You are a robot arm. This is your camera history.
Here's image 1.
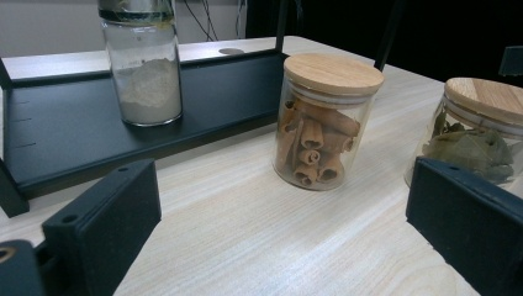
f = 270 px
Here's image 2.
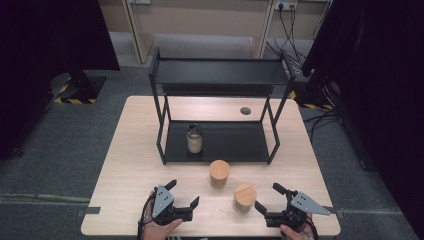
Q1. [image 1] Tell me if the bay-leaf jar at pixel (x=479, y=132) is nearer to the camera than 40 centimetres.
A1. Yes

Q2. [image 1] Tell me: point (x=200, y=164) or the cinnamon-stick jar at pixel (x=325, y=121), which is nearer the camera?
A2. The cinnamon-stick jar at pixel (x=325, y=121)

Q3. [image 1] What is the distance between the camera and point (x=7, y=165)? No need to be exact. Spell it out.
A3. Nineteen centimetres

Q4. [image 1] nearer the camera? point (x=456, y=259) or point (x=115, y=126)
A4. Point (x=456, y=259)

